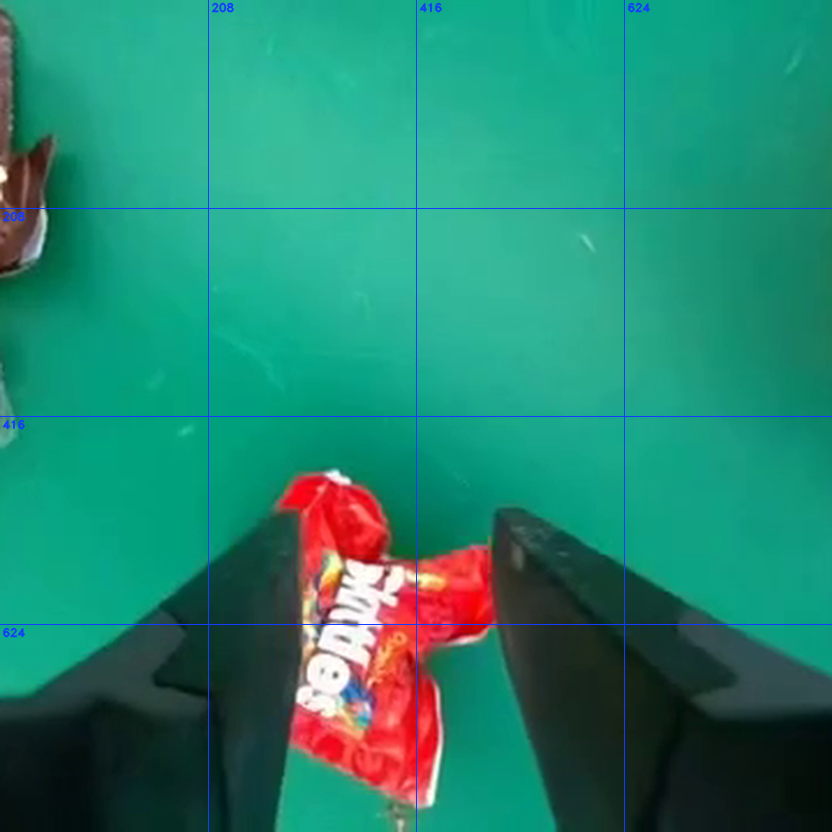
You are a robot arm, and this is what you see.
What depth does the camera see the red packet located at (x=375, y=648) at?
174 mm
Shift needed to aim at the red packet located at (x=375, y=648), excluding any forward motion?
2 mm left, 57 mm down
